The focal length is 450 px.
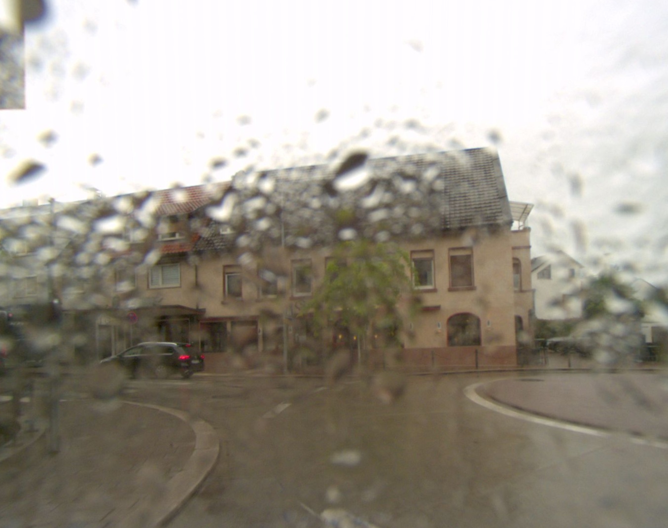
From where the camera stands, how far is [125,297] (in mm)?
26429

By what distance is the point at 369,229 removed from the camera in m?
22.9

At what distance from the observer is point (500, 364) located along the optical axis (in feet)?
66.1

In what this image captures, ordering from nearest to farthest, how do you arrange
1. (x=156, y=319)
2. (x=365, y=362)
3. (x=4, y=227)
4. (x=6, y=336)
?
(x=365, y=362) < (x=6, y=336) < (x=156, y=319) < (x=4, y=227)

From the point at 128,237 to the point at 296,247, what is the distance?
443 inches

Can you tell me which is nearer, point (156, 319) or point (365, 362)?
point (365, 362)

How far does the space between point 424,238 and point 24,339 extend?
770 inches

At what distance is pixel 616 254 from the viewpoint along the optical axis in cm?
1946

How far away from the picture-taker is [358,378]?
1582 centimetres

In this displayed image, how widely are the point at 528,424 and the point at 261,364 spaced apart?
17.8 m

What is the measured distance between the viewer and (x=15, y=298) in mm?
28566

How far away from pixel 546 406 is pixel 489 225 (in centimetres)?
1384

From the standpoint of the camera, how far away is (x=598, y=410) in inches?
303

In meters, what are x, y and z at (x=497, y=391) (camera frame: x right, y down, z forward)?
(3.86, 2.99, 10.12)

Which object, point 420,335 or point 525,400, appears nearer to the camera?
point 525,400

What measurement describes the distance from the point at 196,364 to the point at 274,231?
9391 mm

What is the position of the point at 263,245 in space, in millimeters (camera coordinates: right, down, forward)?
(-3627, -873, 23904)

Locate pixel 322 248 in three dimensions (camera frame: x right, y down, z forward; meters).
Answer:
(-0.60, -0.73, 23.42)

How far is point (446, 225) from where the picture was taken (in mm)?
21629

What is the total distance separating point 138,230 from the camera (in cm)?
2974

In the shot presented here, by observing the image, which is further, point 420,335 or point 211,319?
point 211,319

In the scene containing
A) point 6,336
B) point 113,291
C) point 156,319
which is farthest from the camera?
point 113,291

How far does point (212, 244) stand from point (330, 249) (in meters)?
6.75
